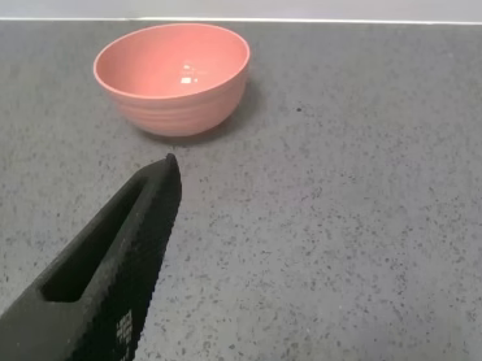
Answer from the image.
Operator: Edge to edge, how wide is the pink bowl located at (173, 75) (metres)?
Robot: 0.13 m
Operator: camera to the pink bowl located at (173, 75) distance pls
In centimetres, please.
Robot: 45 cm
